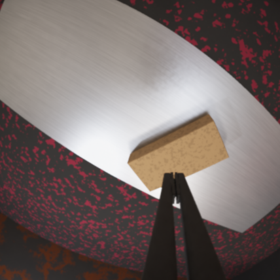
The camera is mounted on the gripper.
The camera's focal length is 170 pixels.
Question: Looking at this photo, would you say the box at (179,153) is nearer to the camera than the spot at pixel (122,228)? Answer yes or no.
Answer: yes

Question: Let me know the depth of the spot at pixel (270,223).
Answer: The spot at pixel (270,223) sits about 32.1 cm away.

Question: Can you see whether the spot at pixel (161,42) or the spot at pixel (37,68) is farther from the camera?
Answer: The spot at pixel (37,68), it's more distant.

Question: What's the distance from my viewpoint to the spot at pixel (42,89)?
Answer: I'd say 23.4 cm.

